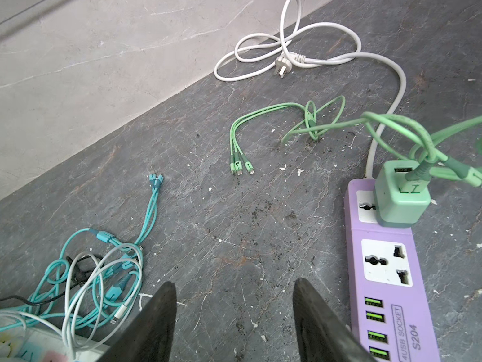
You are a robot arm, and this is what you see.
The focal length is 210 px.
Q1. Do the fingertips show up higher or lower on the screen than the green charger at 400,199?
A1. Lower.

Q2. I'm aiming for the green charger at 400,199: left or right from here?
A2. Right.

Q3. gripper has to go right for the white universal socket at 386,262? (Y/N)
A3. Y.

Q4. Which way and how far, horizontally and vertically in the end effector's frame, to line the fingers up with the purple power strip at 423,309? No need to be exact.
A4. Right 14 cm, then down 7 cm.

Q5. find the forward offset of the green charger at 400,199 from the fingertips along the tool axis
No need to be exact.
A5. Roughly 8 cm.

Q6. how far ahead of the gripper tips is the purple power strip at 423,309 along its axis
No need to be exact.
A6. Roughly 4 cm.

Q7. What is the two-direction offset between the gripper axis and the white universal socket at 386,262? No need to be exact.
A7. Right 13 cm, then down 6 cm.

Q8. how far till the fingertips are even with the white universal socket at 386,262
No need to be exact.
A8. Roughly 7 cm.

